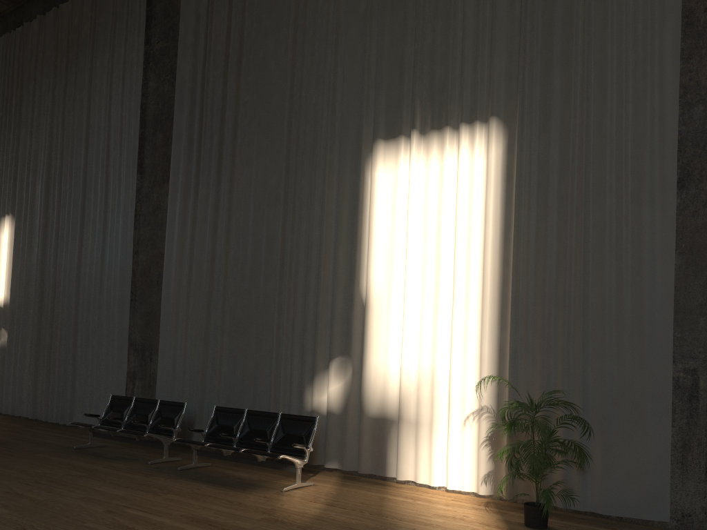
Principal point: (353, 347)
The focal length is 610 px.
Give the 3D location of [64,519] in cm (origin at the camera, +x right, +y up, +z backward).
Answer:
(-254, -152, -533)

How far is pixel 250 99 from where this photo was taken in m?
9.32

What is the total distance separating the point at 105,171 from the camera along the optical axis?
11.4 metres

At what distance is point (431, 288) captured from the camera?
7.46 metres

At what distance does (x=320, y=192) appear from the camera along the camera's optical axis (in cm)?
851

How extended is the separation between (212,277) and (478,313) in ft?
14.9

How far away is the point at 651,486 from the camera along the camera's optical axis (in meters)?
5.97

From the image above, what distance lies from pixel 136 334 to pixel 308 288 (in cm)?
412

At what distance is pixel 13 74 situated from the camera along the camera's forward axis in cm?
1361

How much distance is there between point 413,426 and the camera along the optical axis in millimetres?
7520

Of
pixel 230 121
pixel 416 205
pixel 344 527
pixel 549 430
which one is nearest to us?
pixel 344 527

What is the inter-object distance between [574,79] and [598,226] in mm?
1665

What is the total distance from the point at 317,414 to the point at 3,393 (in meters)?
8.64

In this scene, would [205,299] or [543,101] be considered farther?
[205,299]

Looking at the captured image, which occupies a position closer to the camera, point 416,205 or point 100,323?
point 416,205

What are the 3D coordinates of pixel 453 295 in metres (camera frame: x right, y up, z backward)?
(1.20, 0.62, -7.23)

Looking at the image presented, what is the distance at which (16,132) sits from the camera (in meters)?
13.3

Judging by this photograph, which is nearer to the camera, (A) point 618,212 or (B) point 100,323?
(A) point 618,212

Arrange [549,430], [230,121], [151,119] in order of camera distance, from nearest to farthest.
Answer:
[549,430]
[230,121]
[151,119]

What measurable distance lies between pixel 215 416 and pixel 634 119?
6.19m

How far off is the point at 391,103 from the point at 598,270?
138 inches

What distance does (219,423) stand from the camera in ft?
27.1

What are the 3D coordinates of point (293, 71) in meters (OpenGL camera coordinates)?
(-0.88, 4.04, -8.88)
